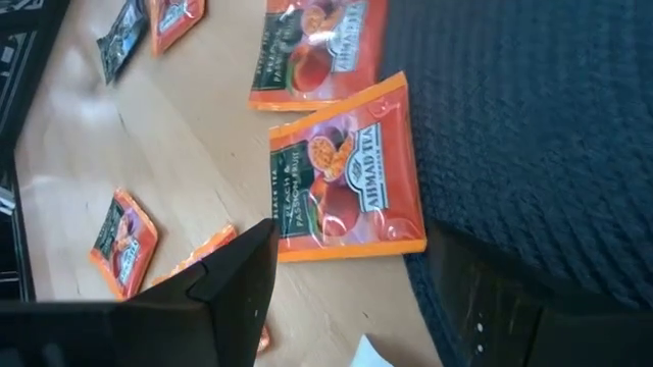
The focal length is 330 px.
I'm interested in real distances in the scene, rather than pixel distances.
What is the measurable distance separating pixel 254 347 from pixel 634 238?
0.325 ft

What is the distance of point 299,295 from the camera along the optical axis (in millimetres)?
144

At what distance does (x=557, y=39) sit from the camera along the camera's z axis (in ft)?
0.321

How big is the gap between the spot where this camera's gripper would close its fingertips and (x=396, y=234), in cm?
1.5

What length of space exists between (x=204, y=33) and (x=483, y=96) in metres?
0.190

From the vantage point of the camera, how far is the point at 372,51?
0.138m

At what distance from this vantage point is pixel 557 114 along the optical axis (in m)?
0.095

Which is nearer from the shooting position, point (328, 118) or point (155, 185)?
point (328, 118)

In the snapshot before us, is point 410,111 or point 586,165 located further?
point 410,111

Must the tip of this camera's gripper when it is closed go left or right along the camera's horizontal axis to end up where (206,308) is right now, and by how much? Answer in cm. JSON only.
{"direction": "left", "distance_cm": 3.1}

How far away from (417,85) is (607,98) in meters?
0.056

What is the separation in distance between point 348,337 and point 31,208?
467 millimetres

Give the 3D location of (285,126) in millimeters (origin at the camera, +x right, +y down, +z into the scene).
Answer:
(-19, -26, 160)

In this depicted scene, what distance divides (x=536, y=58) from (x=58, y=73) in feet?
1.705

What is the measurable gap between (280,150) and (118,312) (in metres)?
0.127

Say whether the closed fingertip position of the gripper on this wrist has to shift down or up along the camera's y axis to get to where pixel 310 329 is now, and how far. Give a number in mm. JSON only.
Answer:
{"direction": "down", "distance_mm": 43}

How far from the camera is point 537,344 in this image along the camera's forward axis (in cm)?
6.0

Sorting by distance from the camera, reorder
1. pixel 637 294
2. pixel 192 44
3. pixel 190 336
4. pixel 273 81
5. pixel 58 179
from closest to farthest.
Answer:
pixel 190 336, pixel 637 294, pixel 273 81, pixel 192 44, pixel 58 179

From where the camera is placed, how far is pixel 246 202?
0.174 meters

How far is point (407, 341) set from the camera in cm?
11.4

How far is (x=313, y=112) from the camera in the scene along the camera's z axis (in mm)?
151

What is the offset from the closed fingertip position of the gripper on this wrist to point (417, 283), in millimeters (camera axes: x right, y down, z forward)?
(21, 16, 4)

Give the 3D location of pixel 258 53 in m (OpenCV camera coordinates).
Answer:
(-0.037, -0.072, 0.186)

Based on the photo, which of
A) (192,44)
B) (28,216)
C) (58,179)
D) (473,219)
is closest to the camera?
(473,219)

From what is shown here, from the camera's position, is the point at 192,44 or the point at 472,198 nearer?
the point at 472,198

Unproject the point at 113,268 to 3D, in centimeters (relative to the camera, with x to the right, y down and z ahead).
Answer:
(-15.4, 6.3, 24.1)

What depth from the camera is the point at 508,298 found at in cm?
6.7
